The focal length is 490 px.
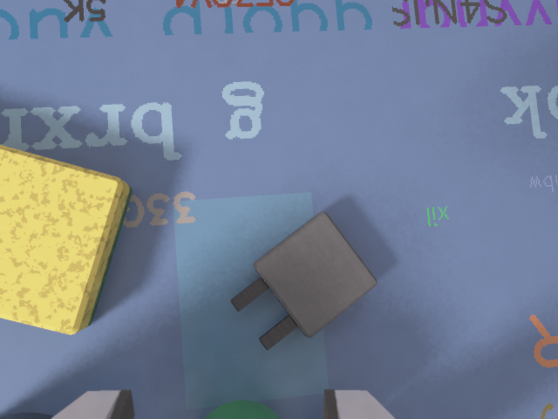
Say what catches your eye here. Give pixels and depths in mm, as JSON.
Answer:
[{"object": "charger", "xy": [309, 278], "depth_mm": 223}]

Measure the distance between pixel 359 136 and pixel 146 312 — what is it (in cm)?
13.4

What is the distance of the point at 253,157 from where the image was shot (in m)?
0.239

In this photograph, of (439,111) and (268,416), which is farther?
(439,111)

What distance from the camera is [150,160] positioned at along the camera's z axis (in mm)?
234

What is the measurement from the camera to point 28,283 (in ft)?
0.653

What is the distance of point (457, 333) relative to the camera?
0.797 feet

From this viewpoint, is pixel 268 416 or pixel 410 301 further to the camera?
pixel 410 301

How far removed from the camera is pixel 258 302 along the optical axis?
0.765ft

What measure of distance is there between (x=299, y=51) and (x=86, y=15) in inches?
4.13

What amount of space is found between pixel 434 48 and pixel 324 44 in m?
0.059

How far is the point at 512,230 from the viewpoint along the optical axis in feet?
0.825

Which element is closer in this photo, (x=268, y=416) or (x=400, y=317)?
(x=268, y=416)

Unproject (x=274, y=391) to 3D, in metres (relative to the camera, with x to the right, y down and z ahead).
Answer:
(-0.002, 0.086, 0.230)

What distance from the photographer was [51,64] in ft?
0.762

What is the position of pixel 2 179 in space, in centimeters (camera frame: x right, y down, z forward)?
(-11.4, -1.2, 20.2)

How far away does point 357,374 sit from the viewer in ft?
0.772
